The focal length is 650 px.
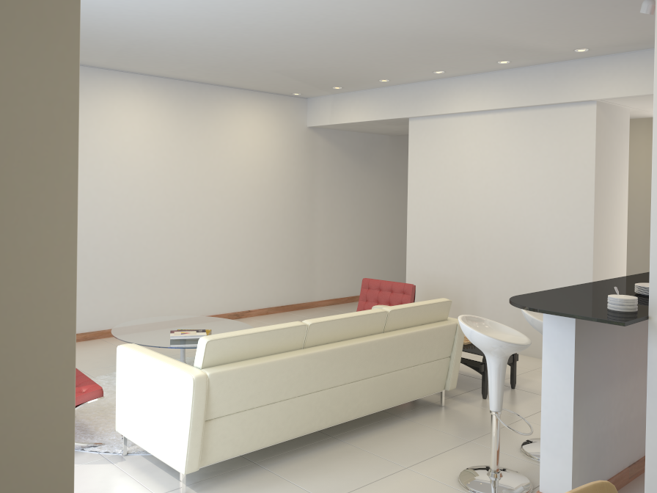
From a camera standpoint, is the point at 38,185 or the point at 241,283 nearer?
the point at 38,185

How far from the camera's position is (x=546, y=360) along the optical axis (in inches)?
146

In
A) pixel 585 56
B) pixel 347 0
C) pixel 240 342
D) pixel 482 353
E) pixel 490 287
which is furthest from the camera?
pixel 490 287

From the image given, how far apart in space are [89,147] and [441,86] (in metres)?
4.26

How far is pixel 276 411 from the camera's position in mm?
4196

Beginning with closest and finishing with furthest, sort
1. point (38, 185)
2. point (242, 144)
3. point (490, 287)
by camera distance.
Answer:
point (38, 185), point (490, 287), point (242, 144)

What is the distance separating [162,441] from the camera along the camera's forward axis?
3964mm

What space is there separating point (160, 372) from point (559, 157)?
15.9 feet

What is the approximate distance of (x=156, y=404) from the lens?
401cm

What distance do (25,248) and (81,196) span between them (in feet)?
20.8

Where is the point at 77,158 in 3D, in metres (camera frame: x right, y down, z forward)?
(-0.63, -0.22, 1.61)

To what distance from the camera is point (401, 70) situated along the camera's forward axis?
7.36 m

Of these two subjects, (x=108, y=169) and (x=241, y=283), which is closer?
(x=108, y=169)

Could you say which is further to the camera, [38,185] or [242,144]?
[242,144]

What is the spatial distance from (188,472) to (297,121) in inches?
259

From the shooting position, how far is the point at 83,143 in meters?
7.44

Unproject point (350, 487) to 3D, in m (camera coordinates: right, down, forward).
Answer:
(0.14, 1.45, 4.03)

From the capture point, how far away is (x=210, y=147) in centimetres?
860

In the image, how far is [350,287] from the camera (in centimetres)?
1059

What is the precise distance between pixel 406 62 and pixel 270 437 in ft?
14.2

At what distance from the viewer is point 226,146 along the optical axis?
8772 mm

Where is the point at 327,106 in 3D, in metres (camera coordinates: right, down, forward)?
(-0.02, -2.04, 9.36)

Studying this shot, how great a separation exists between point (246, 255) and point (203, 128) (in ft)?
6.13
